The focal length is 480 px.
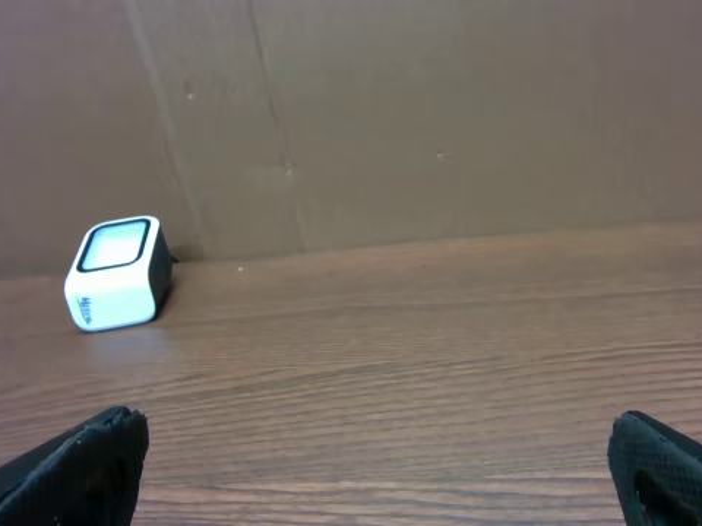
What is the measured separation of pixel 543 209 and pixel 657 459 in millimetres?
580

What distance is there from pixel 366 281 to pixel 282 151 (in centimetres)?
20.2

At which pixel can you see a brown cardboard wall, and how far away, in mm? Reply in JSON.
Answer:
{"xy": [508, 117], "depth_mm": 564}

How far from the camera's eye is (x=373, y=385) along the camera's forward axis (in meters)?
0.39

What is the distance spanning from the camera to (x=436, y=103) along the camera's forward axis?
0.57 m

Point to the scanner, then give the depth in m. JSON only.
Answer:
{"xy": [117, 273], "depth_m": 0.536}

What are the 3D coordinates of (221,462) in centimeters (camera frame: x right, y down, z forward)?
(-9.1, 14.1, 34.2)

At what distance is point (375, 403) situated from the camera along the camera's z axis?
369 millimetres

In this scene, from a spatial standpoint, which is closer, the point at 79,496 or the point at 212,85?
the point at 79,496

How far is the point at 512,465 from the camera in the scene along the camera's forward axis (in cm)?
29.7

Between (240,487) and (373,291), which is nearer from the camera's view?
(240,487)

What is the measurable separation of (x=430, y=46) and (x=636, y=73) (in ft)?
0.80

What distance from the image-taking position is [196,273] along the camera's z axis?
2.160 feet

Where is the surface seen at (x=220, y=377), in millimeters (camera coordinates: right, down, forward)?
(-116, 103, 436)

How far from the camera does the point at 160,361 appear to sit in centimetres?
47.5

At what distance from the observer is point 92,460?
0.08 m

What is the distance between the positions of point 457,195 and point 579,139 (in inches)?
6.48

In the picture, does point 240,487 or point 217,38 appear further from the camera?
point 217,38

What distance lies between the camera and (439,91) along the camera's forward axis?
1.836ft
